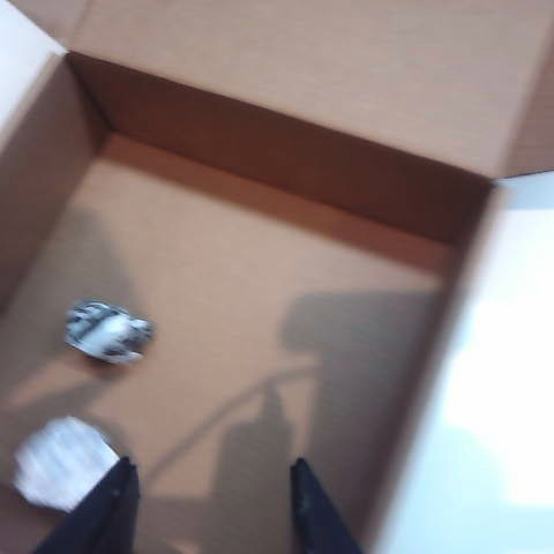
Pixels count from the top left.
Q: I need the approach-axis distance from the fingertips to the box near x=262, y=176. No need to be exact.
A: 0.19 m
